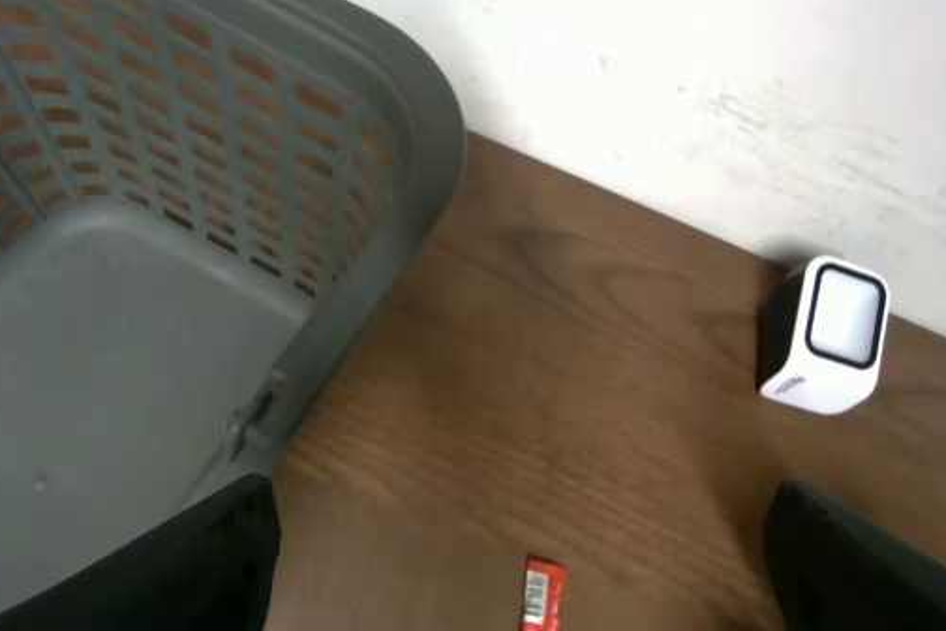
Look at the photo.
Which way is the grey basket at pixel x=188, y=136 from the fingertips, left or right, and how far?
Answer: 8.1 in left
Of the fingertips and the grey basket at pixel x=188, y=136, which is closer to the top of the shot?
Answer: the grey basket at pixel x=188, y=136
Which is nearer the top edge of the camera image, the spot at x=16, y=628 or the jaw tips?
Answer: the jaw tips
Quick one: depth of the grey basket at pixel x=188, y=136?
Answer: 14.8 in
